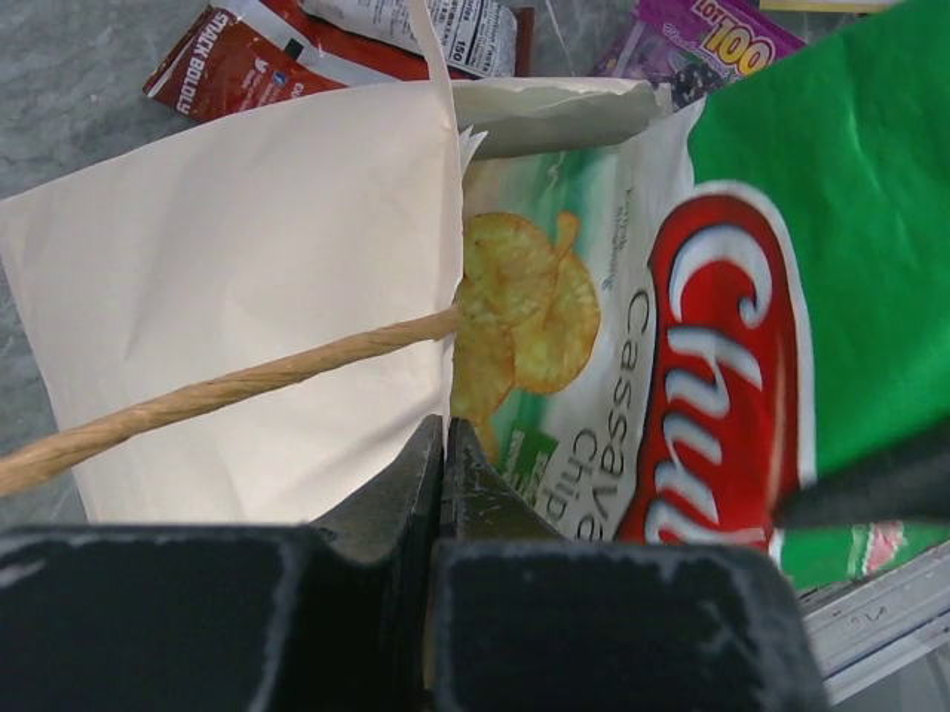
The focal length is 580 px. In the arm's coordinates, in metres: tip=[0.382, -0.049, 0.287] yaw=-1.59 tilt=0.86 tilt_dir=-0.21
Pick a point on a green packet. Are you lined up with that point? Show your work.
Green packet: at (707, 318)
Spot straight below the gripper: (399, 376)
Offset right in the picture ≈ 0.055 m
Offset up in the picture ≈ 0.029 m
Picture right, in the arm's axes = (cos(yaw), sin(yaw)) = (cos(-1.59), sin(-1.59)) = (-0.019, -1.000)
Picture up, in the arm's axes = (-sin(yaw), cos(yaw)) = (1.000, -0.019)
Move = offset right × picture right + offset up × picture up = 0.055 × (-0.019, -1.000) + 0.029 × (1.000, -0.019) = (0.028, -0.056) m
Goal = tip + move = (0.382, -0.049) + (0.028, -0.056) = (0.410, -0.105) m
Length of the move = √(0.028² + (-0.056)²) = 0.063 m
Lined up (within 0.02 m)? 0.063 ≥ 0.02, so no
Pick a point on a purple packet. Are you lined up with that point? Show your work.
Purple packet: at (690, 45)
Spot straight below the gripper: (399, 376)
Offset right in the picture ≈ 0.195 m
Offset up in the picture ≈ 0.228 m
Picture right, in the arm's axes = (cos(yaw), sin(yaw)) = (cos(-1.59), sin(-1.59)) = (-0.019, -1.000)
Picture up, in the arm's axes = (-sin(yaw), cos(yaw)) = (1.000, -0.019)
Move = offset right × picture right + offset up × picture up = 0.195 × (-0.019, -1.000) + 0.228 × (1.000, -0.019) = (0.224, -0.199) m
Goal = tip + move = (0.382, -0.049) + (0.224, -0.199) = (0.606, -0.248) m
Length of the move = √(0.224² + (-0.199)²) = 0.300 m
Lined up (within 0.02 m)? 0.300 ≥ 0.02, so no
